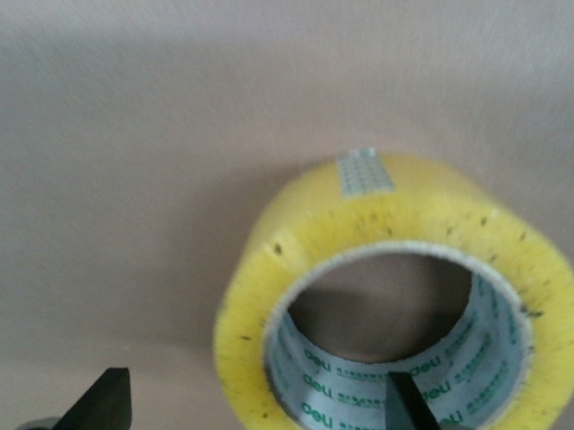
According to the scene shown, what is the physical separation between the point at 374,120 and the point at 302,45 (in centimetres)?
3.5

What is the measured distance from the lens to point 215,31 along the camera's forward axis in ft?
0.482

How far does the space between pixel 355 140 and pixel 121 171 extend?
8.8 centimetres

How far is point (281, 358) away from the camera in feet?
0.492

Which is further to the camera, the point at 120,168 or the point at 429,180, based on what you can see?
the point at 120,168

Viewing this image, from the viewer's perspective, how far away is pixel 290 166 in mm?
160

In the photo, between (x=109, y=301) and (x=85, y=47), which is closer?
(x=85, y=47)

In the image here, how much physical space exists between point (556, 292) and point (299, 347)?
95 mm

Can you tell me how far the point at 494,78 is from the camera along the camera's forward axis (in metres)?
0.145

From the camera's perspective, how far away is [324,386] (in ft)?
0.544

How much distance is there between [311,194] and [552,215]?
94 mm

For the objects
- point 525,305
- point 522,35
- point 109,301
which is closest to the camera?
point 525,305

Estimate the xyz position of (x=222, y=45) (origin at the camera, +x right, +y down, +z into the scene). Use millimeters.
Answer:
(-22, -57, 148)

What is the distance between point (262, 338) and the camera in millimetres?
127

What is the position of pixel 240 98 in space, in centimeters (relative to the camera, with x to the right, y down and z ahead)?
(-1.6, -4.1, 15.3)

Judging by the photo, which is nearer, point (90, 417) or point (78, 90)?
point (90, 417)

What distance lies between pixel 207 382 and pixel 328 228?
11.9 cm

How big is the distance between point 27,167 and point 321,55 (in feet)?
0.392

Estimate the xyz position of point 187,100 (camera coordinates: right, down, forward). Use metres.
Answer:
(-0.035, -0.040, 0.155)

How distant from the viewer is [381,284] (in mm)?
172

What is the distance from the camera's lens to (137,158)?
0.536 feet

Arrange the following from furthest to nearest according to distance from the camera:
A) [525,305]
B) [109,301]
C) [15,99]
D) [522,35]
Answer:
[109,301]
[15,99]
[522,35]
[525,305]

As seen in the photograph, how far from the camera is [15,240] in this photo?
0.179 meters
